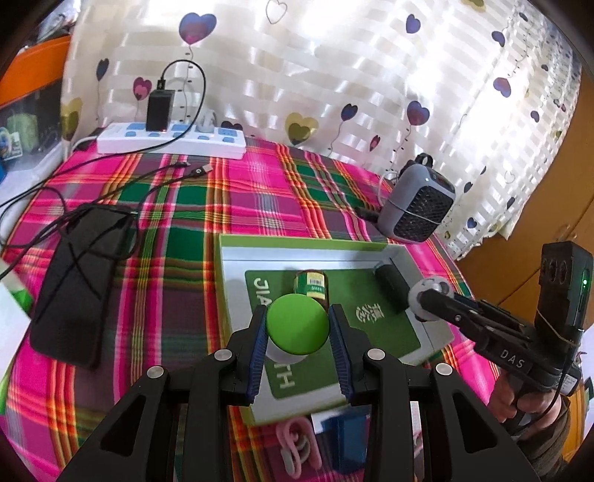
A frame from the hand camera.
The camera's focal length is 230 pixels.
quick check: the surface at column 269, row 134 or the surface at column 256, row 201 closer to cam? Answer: the surface at column 256, row 201
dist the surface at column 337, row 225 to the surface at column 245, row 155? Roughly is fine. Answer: roughly 200 millimeters
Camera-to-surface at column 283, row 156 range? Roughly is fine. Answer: roughly 413 millimeters
